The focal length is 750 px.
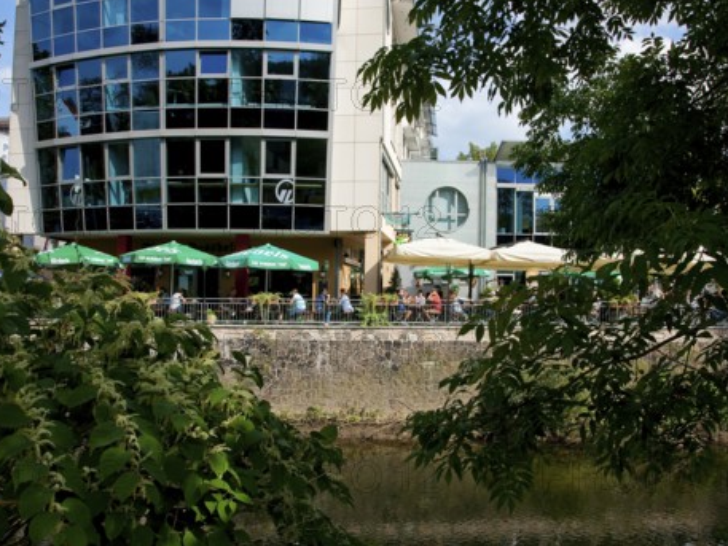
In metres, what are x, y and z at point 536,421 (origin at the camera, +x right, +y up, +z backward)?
(0.71, -0.61, -3.10)

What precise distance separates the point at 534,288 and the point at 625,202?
19.9 inches

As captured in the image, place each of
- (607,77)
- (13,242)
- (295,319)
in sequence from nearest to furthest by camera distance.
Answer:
(13,242) < (607,77) < (295,319)

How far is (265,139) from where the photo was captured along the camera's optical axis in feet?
79.3

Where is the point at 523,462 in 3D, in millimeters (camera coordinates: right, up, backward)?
(661, -786, -3120)

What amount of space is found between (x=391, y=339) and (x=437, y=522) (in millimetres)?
8020

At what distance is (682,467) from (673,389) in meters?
0.55

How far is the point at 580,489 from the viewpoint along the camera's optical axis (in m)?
13.9

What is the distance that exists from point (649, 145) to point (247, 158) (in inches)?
852

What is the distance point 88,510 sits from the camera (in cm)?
171

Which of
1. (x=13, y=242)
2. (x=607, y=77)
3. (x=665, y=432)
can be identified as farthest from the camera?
(x=607, y=77)

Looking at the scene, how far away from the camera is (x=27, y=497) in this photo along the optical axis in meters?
1.65

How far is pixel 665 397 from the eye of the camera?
303cm

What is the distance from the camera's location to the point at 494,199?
34.8m

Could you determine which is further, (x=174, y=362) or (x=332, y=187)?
(x=332, y=187)

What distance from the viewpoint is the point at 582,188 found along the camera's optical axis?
14.1 ft

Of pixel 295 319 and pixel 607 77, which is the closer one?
pixel 607 77

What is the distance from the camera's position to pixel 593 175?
173 inches

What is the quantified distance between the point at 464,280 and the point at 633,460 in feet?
98.7

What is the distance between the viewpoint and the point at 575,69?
3.82 metres

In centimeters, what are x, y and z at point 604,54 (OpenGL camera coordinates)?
(123, 111, -381)

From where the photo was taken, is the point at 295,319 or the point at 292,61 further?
the point at 292,61

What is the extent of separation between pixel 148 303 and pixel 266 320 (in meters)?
17.5
